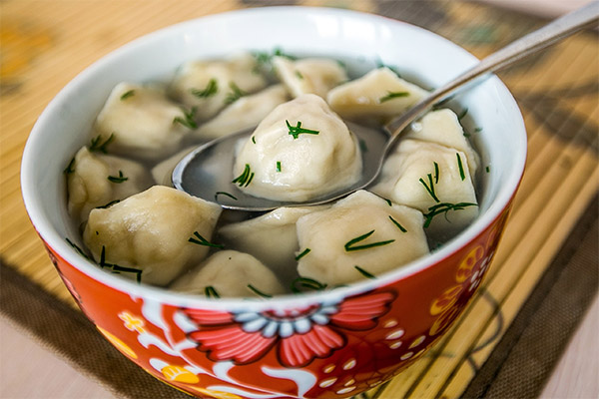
which farther the dill sprig at (444, 210) or the surface at (158, 164):
the surface at (158, 164)
measured depth of the surface at (471, 111):
0.299 meters
estimated depth of the bowl rim:
0.211 meters
the boiled dumpling at (153, 233) vs the surface at (370, 146) closest:
the boiled dumpling at (153, 233)
camera-to-surface at (7, 264) distance:
0.312 meters
